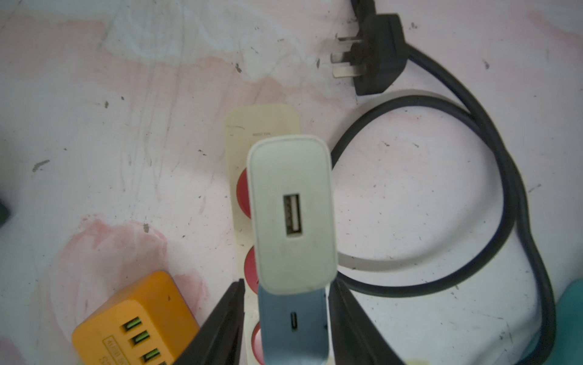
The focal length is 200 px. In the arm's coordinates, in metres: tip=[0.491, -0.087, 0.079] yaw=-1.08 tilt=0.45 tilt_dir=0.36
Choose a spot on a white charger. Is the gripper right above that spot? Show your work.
White charger: at (288, 161)
Spot straight below the gripper: (288, 293)
Error right in the image ≈ -0.002 m
Error up in the image ≈ 0.056 m
Image right, in the arm's axes = (cos(yaw), sin(yaw)) = (cos(-1.08), sin(-1.08)) = (0.471, -0.882)
Image up, in the arm's axes = (-sin(yaw), cos(yaw)) = (0.882, 0.471)
Move = error right · image right + error up · image up = -0.002 · (0.471, -0.882) + 0.056 · (0.882, 0.471) = (0.048, 0.028) m
New position = tip + move = (0.491, -0.087) + (0.048, 0.028) = (0.539, -0.059) m
Distance to move = √(0.048² + 0.028²) = 0.056 m
Lined up (within 0.02 m)? 0.056 ≥ 0.02, so no
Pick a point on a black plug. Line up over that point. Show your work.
Black plug: at (377, 56)
Spot straight below the gripper: (288, 293)
Error right in the image ≈ 0.050 m
Error up in the image ≈ 0.111 m
Image right, in the arm's axes = (cos(yaw), sin(yaw)) = (cos(-1.08), sin(-1.08)) = (0.471, -0.882)
Image up, in the arm's axes = (-sin(yaw), cos(yaw)) = (0.882, 0.471)
Move = error right · image right + error up · image up = 0.050 · (0.471, -0.882) + 0.111 · (0.882, 0.471) = (0.121, 0.008) m
New position = tip + move = (0.491, -0.087) + (0.121, 0.008) = (0.612, -0.079) m
Distance to move = √(0.121² + 0.008²) = 0.121 m
Lined up before moving (within 0.02 m)? 0.121 ≥ 0.02, so no
